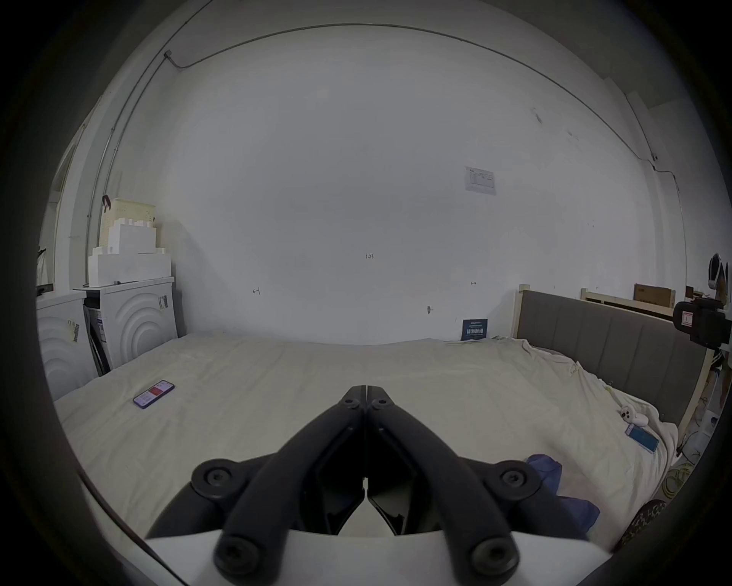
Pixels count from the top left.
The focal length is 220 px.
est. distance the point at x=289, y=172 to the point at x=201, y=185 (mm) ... 655
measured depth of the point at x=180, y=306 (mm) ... 1138
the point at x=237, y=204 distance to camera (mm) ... 1075
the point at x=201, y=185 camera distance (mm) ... 1042
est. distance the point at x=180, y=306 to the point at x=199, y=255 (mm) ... 402
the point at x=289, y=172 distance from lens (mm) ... 1063
